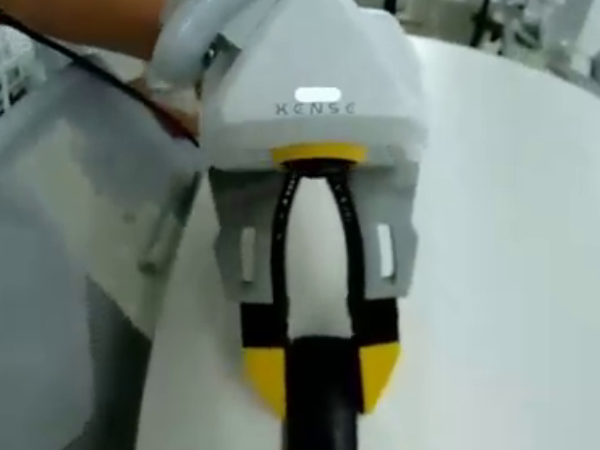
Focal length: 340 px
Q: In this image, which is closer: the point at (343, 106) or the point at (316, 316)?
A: The point at (343, 106).
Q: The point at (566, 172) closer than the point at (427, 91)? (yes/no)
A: Yes.
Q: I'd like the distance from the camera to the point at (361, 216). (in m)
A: 0.15 meters.
